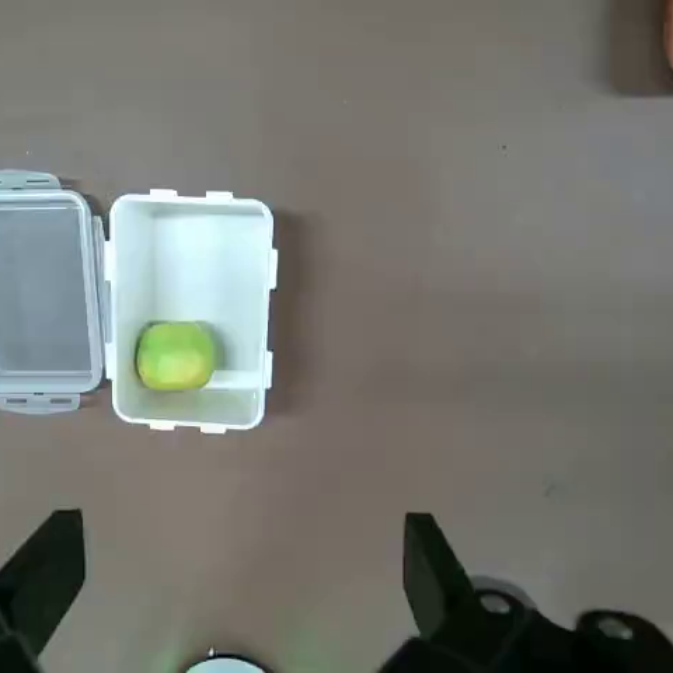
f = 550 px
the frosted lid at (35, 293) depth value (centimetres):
61.6
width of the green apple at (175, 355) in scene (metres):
0.085
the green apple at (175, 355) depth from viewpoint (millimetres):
540
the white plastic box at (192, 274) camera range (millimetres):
602
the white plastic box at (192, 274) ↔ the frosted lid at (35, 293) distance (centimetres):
18.3
